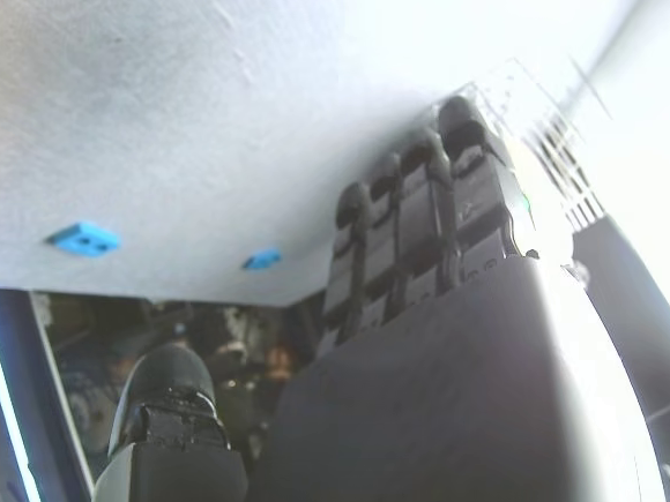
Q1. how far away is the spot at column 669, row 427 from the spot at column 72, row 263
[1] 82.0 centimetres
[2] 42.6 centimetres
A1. [1] 82.0 centimetres

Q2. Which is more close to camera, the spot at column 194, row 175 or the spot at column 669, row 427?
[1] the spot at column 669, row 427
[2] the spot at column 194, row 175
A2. [2] the spot at column 194, row 175

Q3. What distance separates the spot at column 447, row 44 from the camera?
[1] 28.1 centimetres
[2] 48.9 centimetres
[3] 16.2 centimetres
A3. [1] 28.1 centimetres

